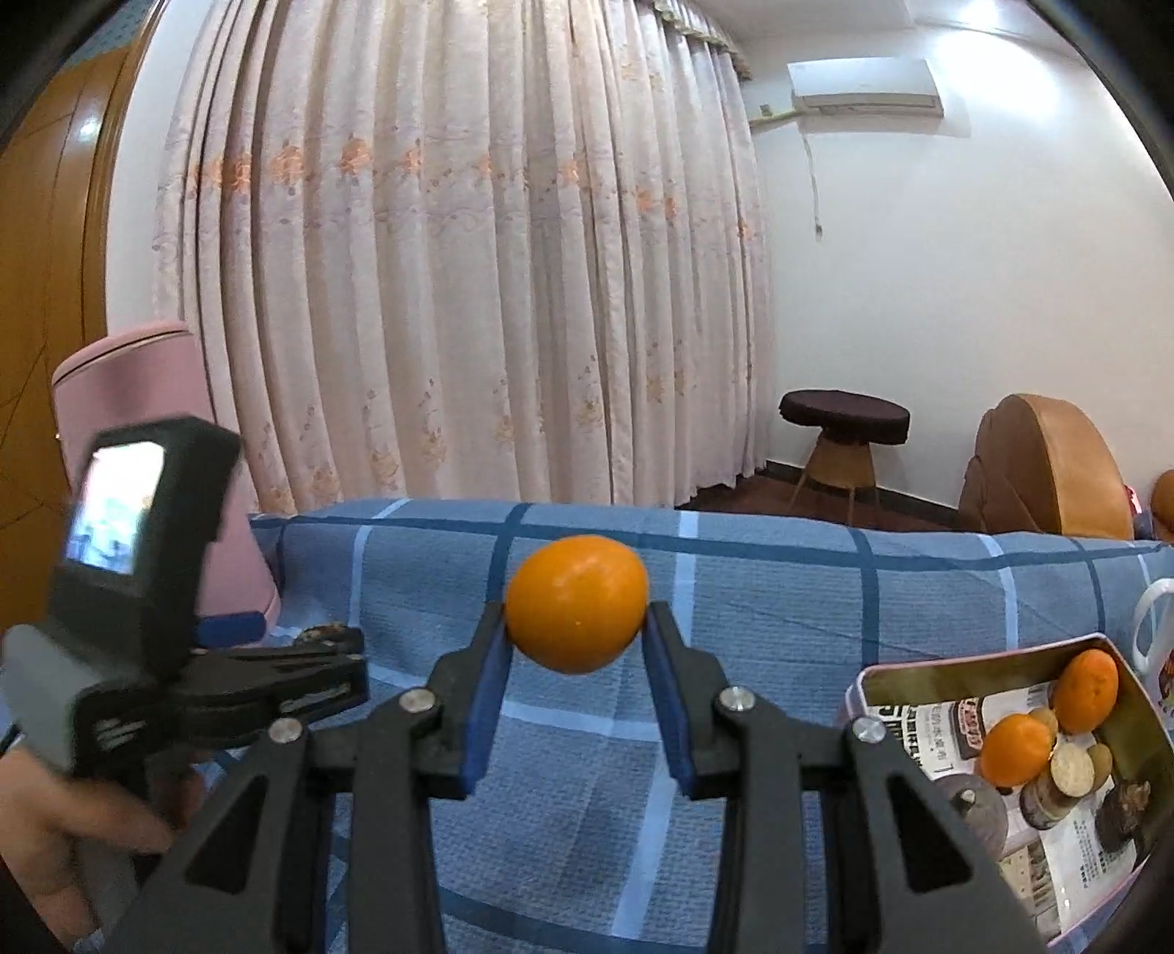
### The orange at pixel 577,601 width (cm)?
It's about 3.4 centimeters across.

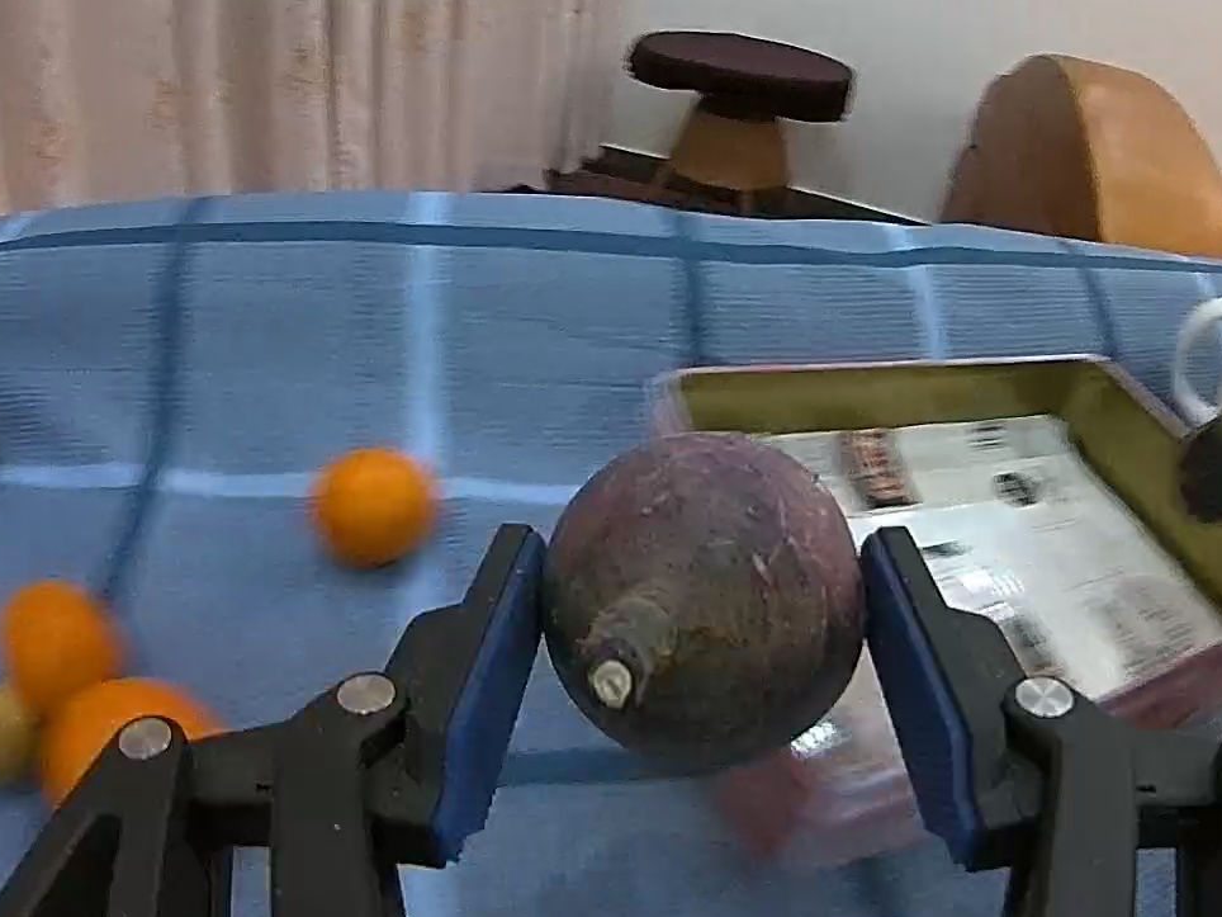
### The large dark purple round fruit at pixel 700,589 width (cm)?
It's about 4.4 centimeters across.

